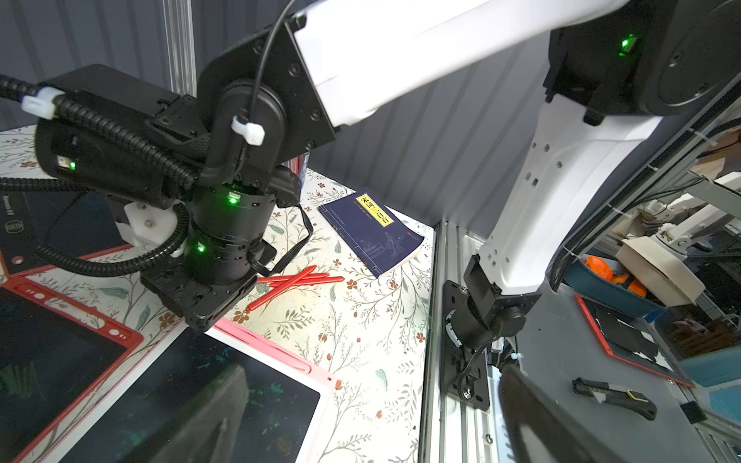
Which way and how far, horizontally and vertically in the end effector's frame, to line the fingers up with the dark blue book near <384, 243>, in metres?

0.028 m right, 0.156 m down

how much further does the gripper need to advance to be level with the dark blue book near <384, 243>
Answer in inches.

approximately 14.5 in

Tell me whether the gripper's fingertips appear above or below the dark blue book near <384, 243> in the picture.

below

